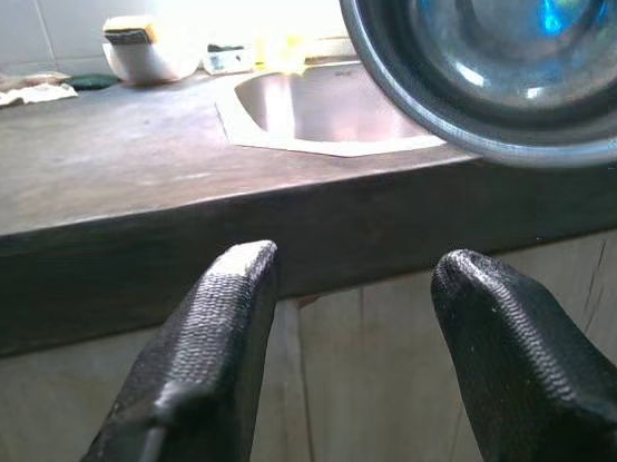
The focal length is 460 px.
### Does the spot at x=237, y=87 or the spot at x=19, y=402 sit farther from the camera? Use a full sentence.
Measured from the camera, the farther of the spot at x=237, y=87 and the spot at x=19, y=402 is the spot at x=237, y=87.

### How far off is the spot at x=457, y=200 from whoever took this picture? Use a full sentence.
The distance from the camera to the spot at x=457, y=200 comes out to 318 mm.

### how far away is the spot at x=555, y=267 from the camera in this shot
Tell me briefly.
The spot at x=555, y=267 is at a depth of 414 mm.

